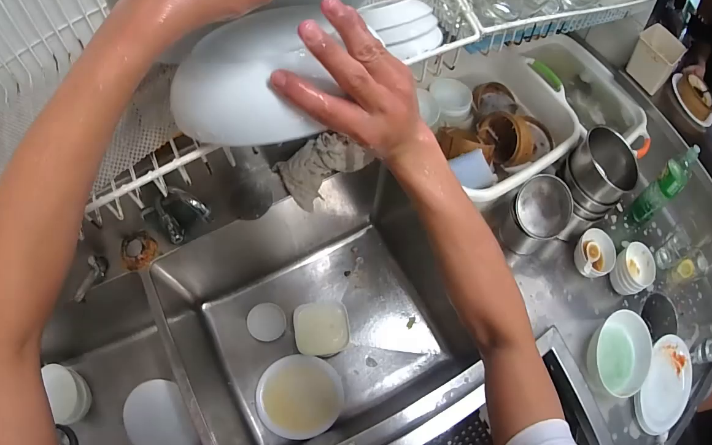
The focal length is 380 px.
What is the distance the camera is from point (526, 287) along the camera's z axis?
0.782 metres

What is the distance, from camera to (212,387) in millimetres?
927

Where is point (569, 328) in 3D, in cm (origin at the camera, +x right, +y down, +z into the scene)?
(48.3, 23.1, 71.7)

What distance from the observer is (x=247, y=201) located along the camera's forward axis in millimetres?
797

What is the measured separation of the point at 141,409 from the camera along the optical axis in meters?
0.818

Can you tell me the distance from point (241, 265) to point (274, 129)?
86.8 cm

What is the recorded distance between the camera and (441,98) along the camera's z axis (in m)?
0.863

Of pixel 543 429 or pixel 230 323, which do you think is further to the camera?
pixel 230 323

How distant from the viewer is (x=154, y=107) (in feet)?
1.211

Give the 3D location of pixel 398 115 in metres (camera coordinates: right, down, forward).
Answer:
(0.033, -0.079, 0.274)

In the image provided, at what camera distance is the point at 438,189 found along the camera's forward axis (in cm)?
34.5

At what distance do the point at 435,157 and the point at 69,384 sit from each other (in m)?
1.108

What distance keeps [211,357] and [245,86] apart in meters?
0.919

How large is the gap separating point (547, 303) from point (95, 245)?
1.037 metres

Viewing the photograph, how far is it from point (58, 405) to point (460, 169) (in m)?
1.193

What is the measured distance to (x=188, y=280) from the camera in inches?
40.06

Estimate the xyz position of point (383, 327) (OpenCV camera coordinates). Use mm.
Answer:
(88, 305, 1079)

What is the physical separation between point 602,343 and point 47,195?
900 mm

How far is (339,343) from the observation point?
3.380 ft
